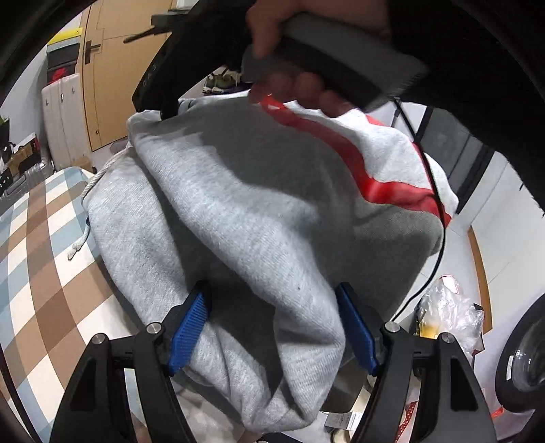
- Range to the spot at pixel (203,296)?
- about 9.6 cm
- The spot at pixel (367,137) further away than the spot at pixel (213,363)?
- yes
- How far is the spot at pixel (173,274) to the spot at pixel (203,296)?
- about 2.4 cm
